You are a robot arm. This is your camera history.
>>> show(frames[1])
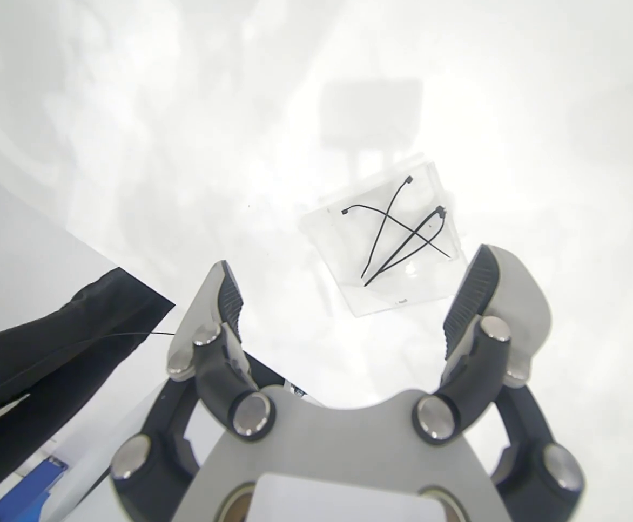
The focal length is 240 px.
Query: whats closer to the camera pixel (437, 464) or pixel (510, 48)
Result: Pixel (437, 464)
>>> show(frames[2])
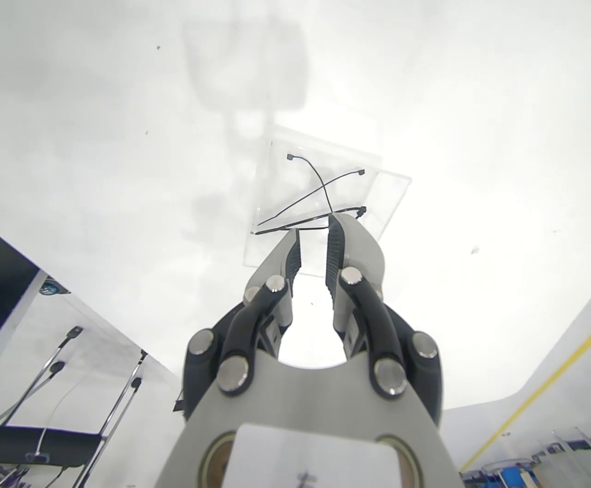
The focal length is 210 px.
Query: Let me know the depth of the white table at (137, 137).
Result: Approx. 13.9cm
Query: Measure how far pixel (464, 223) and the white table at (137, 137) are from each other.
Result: Approx. 27.8cm
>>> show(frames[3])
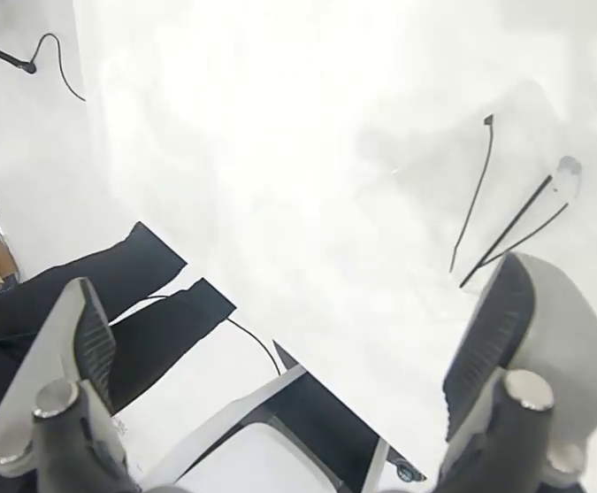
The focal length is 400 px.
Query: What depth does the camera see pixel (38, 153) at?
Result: Approx. 243.9cm
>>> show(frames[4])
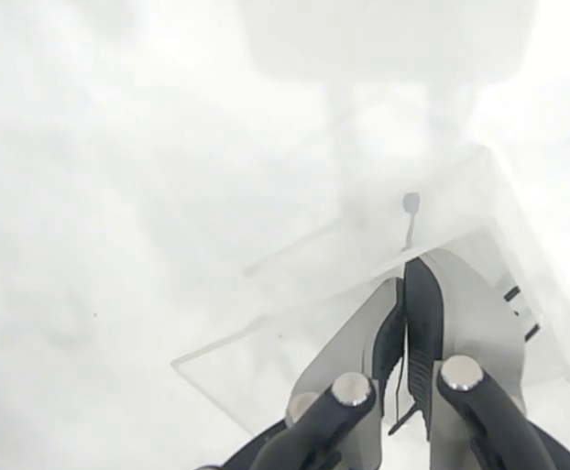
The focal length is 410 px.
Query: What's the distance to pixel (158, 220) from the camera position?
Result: Approx. 15.3cm
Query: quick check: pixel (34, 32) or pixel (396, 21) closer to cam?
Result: Pixel (396, 21)
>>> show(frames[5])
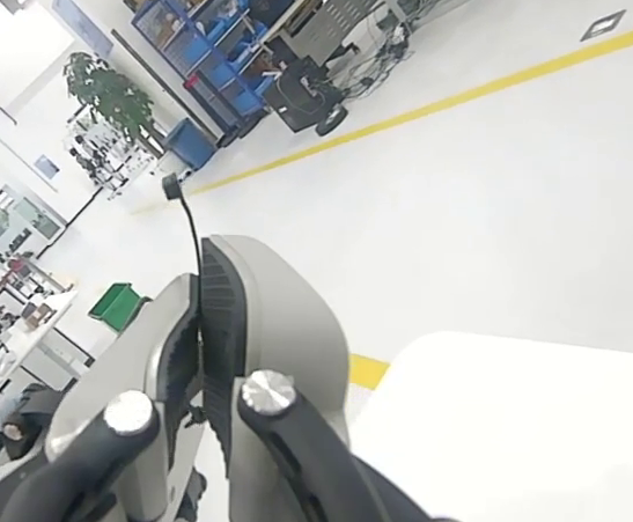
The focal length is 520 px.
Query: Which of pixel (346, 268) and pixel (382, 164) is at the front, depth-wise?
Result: Pixel (346, 268)
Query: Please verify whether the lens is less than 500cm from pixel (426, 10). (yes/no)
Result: Yes
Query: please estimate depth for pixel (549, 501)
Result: Approx. 40.1cm
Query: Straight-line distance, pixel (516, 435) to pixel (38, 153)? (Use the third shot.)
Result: Approx. 298.1cm
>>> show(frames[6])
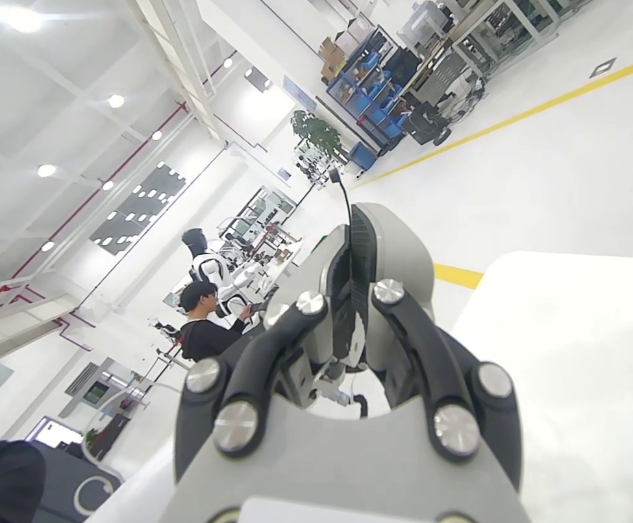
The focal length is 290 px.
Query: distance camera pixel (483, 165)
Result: Approx. 207.3cm
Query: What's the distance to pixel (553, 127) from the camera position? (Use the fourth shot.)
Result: Approx. 8.8cm
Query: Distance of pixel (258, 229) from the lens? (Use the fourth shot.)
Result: Approx. 13.8cm
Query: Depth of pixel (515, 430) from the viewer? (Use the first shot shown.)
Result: Approx. 6.5cm
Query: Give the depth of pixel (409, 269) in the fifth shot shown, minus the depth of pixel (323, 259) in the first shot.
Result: 174.2cm
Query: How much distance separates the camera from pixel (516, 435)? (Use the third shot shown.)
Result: Approx. 6.5cm
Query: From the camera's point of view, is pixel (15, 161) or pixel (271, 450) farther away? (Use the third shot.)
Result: Pixel (15, 161)
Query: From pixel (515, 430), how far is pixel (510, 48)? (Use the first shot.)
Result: Approx. 18.3cm
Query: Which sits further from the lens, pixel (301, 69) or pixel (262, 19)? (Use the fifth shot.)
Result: Pixel (262, 19)
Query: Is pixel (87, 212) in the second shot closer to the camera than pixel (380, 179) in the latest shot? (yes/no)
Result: Yes
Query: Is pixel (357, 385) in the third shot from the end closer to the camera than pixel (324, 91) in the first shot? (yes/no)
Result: Yes
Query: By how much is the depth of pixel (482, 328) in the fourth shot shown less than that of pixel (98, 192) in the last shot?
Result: 666.7cm
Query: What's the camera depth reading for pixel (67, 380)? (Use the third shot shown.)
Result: Approx. 8.1cm
